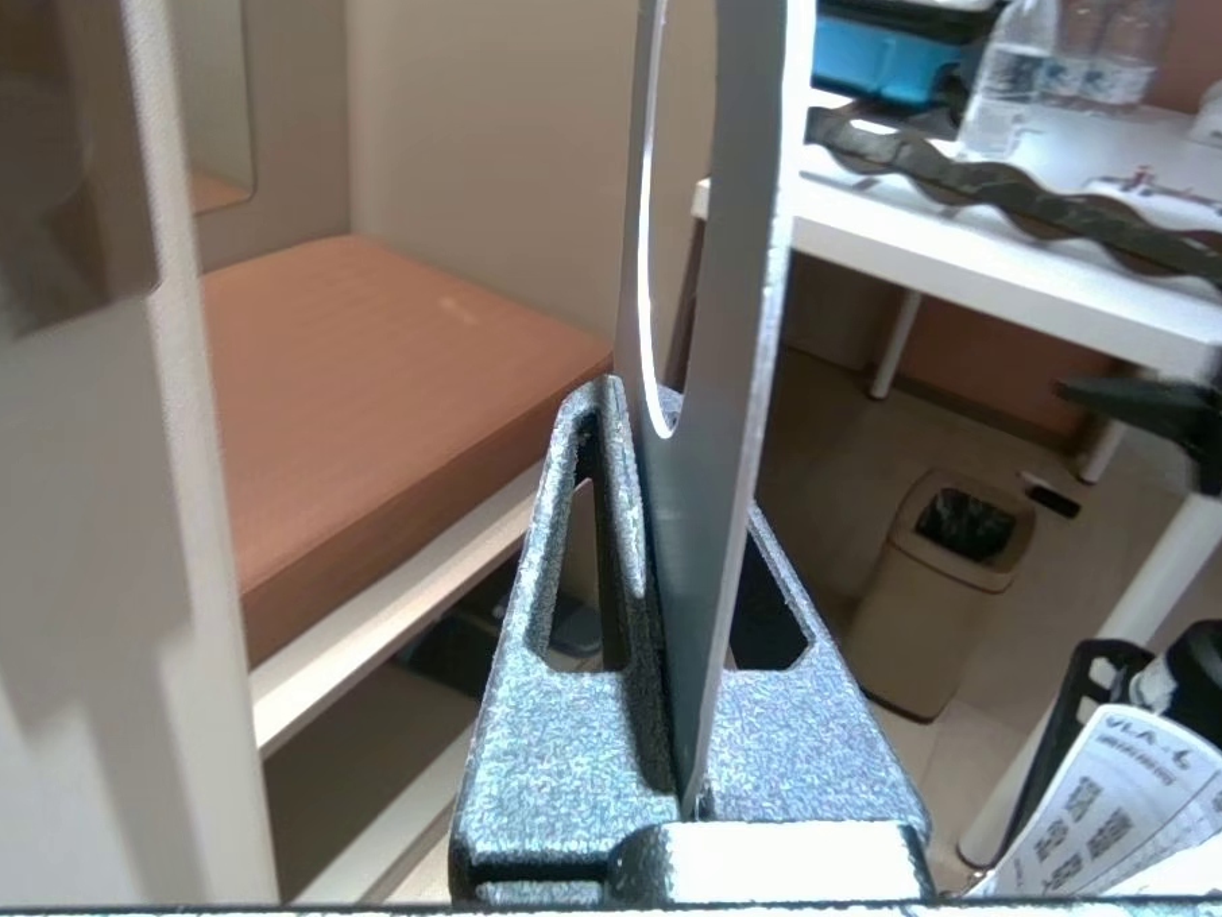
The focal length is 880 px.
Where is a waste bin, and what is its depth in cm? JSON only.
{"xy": [966, 521], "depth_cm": 122.1}
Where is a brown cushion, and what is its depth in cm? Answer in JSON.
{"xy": [397, 379], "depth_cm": 86.3}
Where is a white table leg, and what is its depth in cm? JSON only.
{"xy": [1201, 523], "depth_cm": 78.5}
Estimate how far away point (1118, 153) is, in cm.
105.9
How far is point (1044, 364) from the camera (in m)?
1.795
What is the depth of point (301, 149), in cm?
104.5
